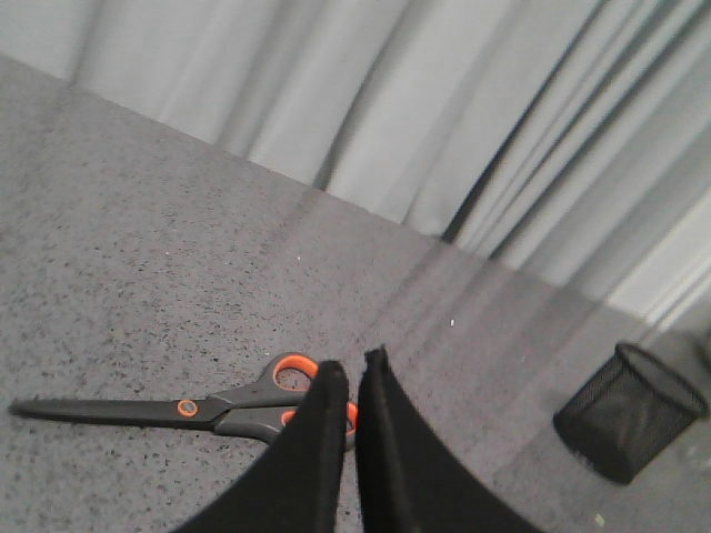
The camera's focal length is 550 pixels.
Say the depth of pixel 512,254. Answer in a sentence.
Pixel 512,254 appears at a camera distance of 922 mm.
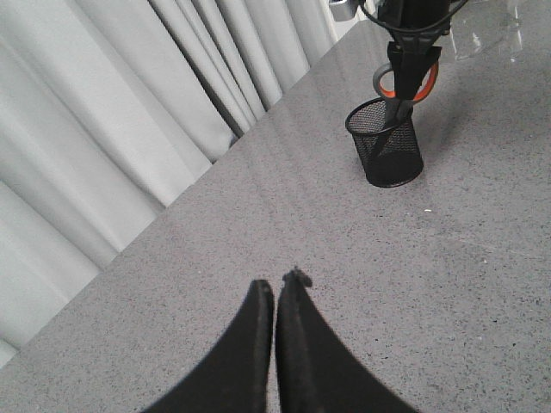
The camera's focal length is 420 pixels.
Say the depth of pixel 213,398. Answer in a sentence.
Pixel 213,398 appears at a camera distance of 63 mm.
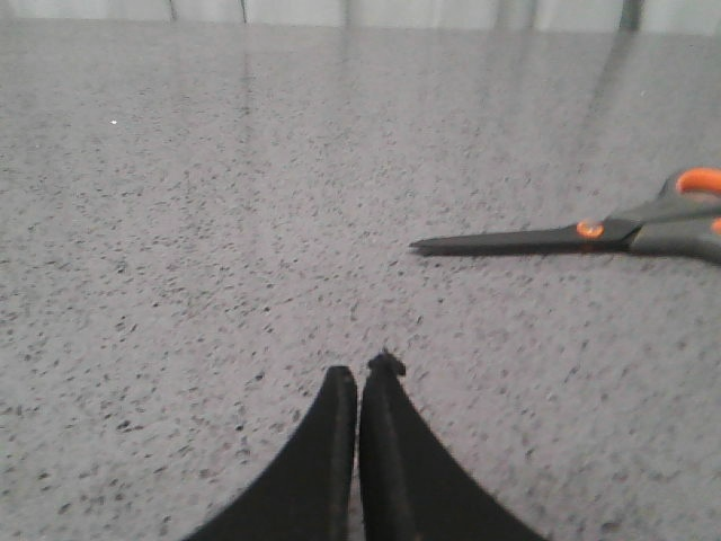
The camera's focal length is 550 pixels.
Say the depth of pixel 179,322. Answer in a sentence.
Pixel 179,322 appears at a camera distance of 199 mm.
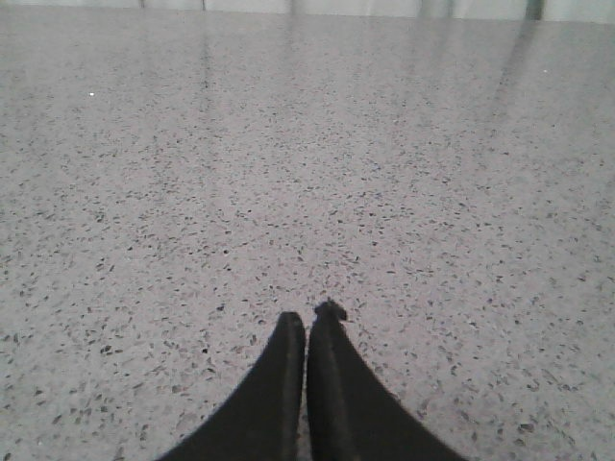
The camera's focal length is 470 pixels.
Say the depth of pixel 560,300. Answer in a sentence.
Pixel 560,300 appears at a camera distance of 189 mm.
